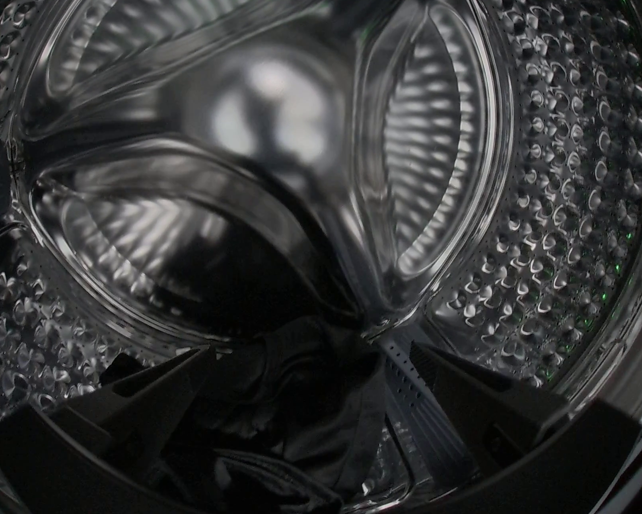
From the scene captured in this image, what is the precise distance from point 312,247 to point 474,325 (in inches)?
7.80

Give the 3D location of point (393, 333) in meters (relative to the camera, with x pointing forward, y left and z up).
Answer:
(0.216, -0.080, -0.084)

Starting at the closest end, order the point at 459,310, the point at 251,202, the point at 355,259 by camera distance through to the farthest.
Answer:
1. the point at 251,202
2. the point at 355,259
3. the point at 459,310

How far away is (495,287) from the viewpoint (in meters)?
0.186

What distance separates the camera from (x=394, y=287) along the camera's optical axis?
0.718 feet

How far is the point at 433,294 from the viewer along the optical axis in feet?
0.759

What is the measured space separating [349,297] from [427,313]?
11.1 centimetres

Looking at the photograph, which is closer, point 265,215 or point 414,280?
point 265,215

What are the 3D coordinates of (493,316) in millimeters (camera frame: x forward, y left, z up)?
(179, -183, -65)

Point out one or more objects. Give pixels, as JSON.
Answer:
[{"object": "dark clothes", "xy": [302, 407]}]

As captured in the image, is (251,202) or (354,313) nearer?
(251,202)

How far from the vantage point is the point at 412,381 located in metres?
0.153

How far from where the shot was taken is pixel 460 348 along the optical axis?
191 mm

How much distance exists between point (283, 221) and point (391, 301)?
15.4 cm

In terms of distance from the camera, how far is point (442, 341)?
0.675 feet

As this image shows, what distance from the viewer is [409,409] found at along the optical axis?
0.486 feet

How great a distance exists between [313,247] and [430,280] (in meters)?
0.168

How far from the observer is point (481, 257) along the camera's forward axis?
20.6 centimetres
